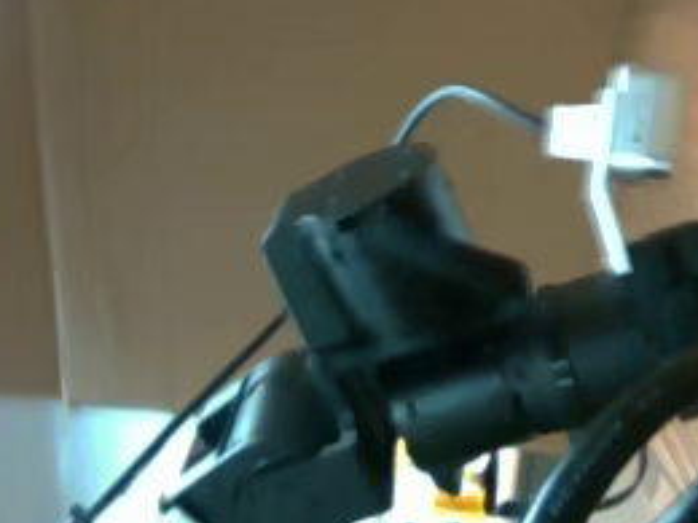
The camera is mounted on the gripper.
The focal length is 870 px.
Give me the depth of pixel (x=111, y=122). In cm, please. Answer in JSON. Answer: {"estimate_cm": 97.4}
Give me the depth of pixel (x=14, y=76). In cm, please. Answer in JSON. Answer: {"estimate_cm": 97.5}
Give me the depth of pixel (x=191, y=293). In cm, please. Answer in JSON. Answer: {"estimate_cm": 101.7}
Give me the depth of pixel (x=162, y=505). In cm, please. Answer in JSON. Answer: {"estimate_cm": 35.3}
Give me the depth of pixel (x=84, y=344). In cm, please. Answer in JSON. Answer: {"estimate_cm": 106.1}
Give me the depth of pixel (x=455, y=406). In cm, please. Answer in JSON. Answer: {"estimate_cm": 32.2}
